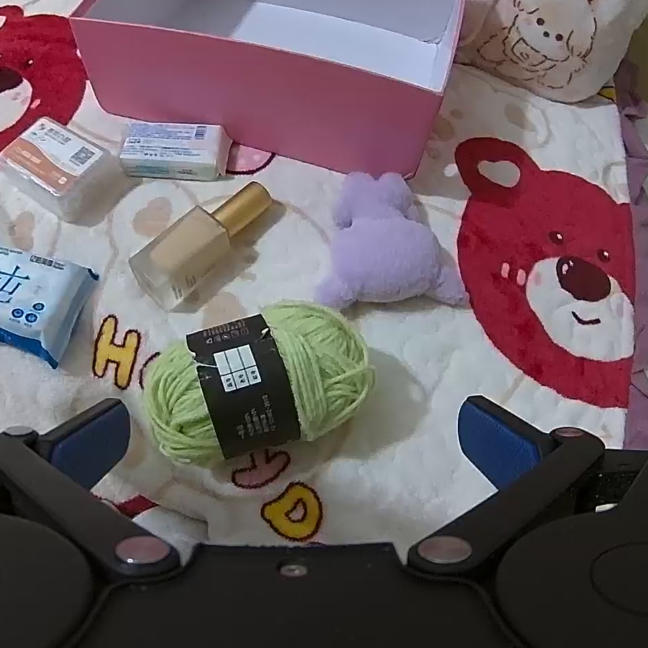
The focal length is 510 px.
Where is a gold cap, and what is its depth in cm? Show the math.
Pixel: (244, 208)
Endpoints: (222, 225), (266, 189)
Size in the image = √((266 - 222)² + (225 - 189)²) = 57 px
True size ≈ 3.9 cm
Distance = focal length · true size / size in the image = 510 · 3.9 / 57 = 34.9 cm
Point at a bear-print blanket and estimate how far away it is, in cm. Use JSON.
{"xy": [560, 278], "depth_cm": 33.7}
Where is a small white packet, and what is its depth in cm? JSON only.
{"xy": [171, 148], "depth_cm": 35.1}
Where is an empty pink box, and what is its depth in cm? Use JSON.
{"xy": [259, 94], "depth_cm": 32.1}
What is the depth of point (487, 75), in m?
0.440
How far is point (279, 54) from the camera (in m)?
0.284
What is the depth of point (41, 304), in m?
0.276
